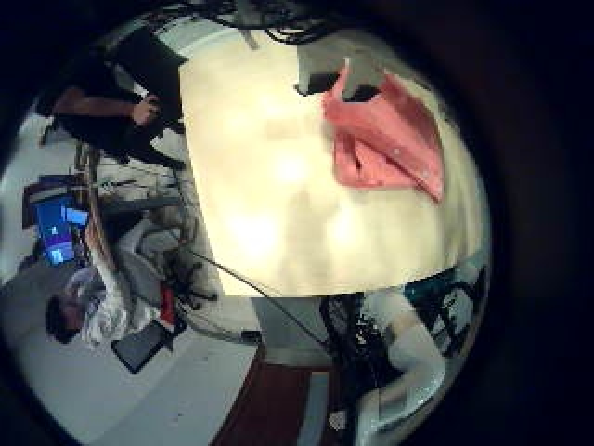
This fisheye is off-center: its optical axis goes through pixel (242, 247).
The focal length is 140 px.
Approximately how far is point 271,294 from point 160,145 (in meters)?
1.761

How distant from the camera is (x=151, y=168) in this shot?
1.271 m

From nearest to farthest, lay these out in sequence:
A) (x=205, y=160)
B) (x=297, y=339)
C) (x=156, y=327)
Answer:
1. (x=205, y=160)
2. (x=297, y=339)
3. (x=156, y=327)

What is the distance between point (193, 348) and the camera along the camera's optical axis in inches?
57.57

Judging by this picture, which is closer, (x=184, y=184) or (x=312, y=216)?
(x=312, y=216)

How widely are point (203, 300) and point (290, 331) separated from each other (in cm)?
123.9

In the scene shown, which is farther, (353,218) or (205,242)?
(205,242)

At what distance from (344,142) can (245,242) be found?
0.875 feet

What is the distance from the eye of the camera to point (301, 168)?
0.218 metres

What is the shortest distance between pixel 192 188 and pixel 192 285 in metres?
1.049

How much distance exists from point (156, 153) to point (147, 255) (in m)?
0.743

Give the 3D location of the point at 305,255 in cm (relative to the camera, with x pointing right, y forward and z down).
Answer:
(12.6, 26.5, 1.6)

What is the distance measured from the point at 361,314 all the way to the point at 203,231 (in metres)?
1.228

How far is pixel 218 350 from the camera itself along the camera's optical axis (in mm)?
1419

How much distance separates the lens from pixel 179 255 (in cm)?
143.7

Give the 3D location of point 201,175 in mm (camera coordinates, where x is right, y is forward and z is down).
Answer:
(-95, 292, -166)

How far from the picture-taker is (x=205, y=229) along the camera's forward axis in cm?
122.4

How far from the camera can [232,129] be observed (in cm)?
23.4

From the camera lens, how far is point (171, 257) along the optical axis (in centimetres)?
149.5

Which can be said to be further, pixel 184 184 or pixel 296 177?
pixel 184 184

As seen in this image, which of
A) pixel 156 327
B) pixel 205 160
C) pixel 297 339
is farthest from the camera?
pixel 156 327

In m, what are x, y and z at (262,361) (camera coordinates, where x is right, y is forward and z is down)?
(0.213, 1.214, 1.222)

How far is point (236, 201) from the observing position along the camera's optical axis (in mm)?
283
